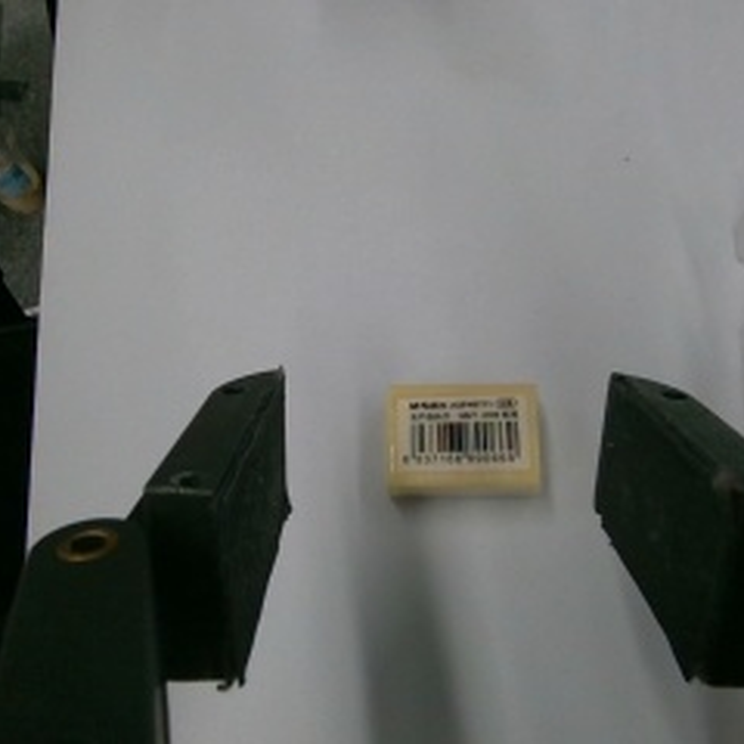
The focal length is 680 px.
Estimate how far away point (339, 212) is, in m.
0.18
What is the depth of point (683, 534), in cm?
7.8
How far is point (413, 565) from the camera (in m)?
0.14
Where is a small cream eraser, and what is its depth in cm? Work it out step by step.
Location: (463, 426)
Endpoints: (389, 440), (537, 440)
Apparent span = 537 - 389 = 148 px
True span ≈ 3.1 cm
Distance from the camera = focal length × true span / apparent span = 680 × 3.1 / 148 = 14.2 cm
